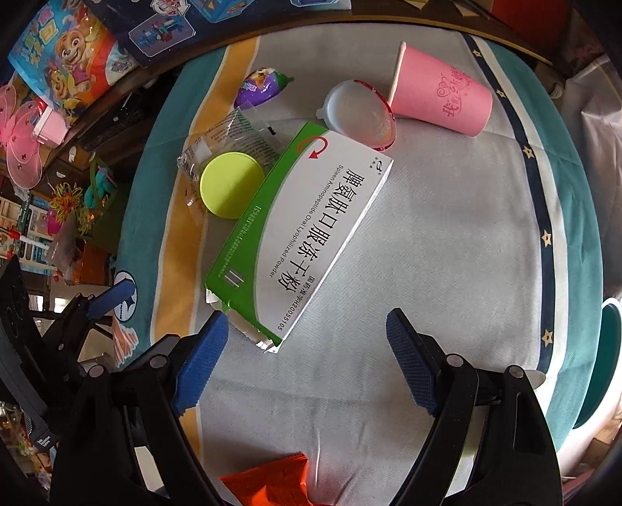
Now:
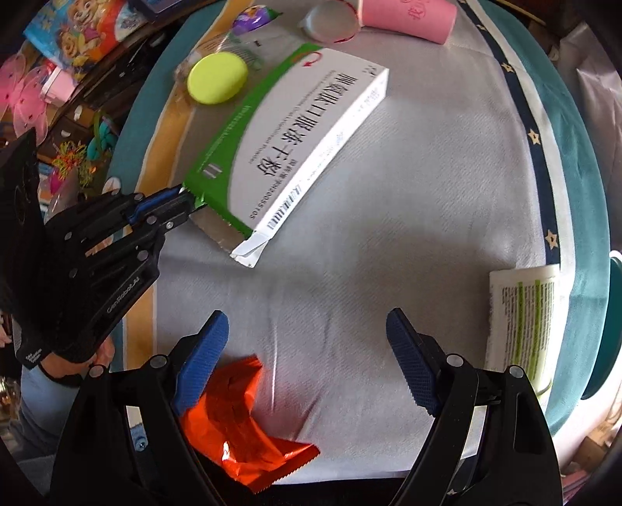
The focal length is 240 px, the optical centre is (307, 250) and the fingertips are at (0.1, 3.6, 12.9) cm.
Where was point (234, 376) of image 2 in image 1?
[285, 469]
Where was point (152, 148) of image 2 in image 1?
[167, 249]
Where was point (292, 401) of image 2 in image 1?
[332, 479]
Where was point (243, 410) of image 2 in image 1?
[301, 495]
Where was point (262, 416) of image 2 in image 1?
[310, 492]
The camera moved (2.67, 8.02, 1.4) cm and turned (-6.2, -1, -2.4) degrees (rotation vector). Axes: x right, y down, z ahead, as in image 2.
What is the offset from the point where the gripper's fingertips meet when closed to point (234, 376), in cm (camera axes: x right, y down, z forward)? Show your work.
In image 1: (285, 469)
Lens distortion: noticeable, but triangulation still works here
Without the rotation = (285, 469) rotated by (6.2, 1, 2.4) degrees = (283, 424)
Shift in x = 283 - 234 = 49 px
Pixels from centre = 283 - 307 = -24 px
Depth = (focal length · move right - pixels from centre · move ahead) / shift = (240 · 2.67 - (-24) · 1.4) / 49 = (640.8 - (-33.6)) / 49 = 674.4 / 49 = 13.8 cm
Right of the camera ≈ -4.9 cm
Down from the camera ≈ 8.4 cm
Offset = (right, down, depth) - fingertips = (-4.9, 8.4, 13.8) - (0.1, 3.6, 12.9) = (-5.0, 4.8, 0.9) cm
Between the fingers? no
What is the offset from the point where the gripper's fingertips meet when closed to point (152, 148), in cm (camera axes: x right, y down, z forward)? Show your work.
In image 1: (167, 249)
Lens distortion: too large to triangulate
Estimated depth ≈ 19.5 cm
Right of the camera ≈ -16.2 cm
Down from the camera ≈ -10.7 cm
Offset = (right, down, depth) - fingertips = (-16.2, -10.7, 19.5) - (0.1, 3.6, 12.9) = (-16.3, -14.3, 6.6) cm
Between the fingers? no
